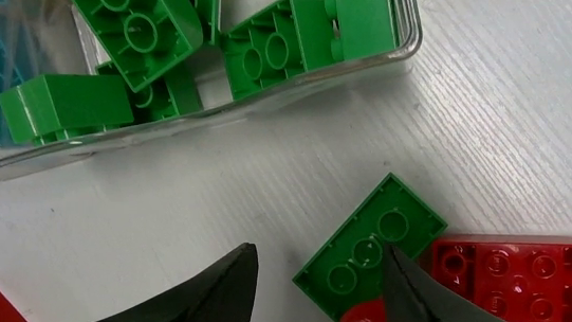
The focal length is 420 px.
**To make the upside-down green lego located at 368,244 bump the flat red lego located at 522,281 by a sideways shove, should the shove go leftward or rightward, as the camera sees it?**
rightward

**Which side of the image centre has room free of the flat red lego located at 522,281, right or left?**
left

